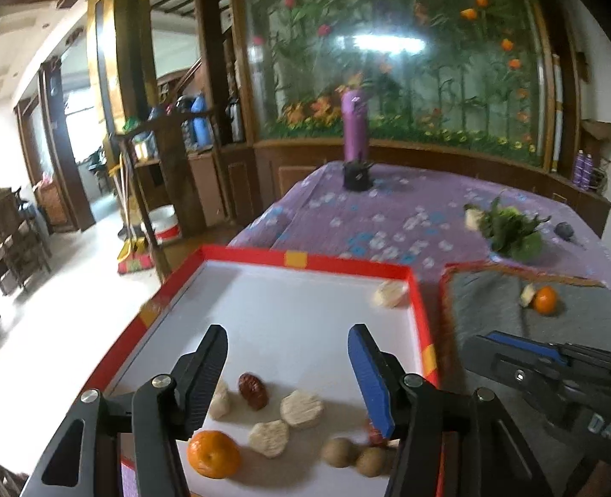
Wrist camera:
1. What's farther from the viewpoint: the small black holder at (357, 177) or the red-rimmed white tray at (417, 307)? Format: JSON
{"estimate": "small black holder"}
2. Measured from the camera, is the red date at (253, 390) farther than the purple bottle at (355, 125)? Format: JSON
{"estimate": false}
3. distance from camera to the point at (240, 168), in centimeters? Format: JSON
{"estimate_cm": 149.0}
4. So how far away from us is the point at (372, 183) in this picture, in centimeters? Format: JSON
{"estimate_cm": 60.5}
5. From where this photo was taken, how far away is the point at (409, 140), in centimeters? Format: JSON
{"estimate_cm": 127.1}
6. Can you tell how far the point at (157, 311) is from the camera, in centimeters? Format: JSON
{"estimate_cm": 22.9}
